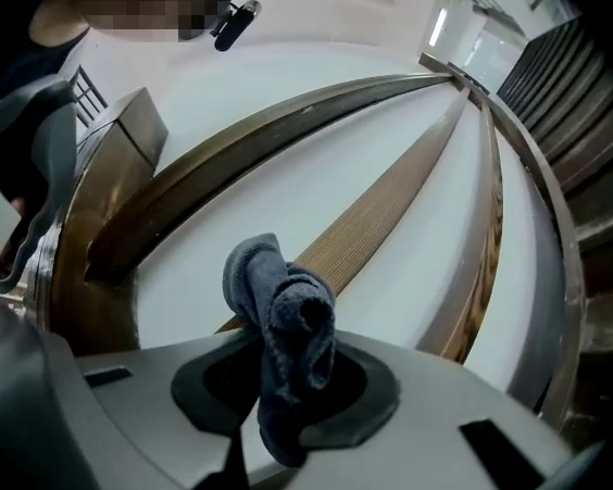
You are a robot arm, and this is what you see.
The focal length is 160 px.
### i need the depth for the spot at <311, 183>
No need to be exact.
Depth: 10 in.

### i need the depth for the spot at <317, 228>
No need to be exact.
Depth: 9 in.

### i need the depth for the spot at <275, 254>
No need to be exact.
Depth: 3 in.

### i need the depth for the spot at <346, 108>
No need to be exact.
Depth: 11 in.

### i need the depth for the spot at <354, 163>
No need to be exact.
Depth: 11 in.

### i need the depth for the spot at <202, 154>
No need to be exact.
Depth: 6 in.

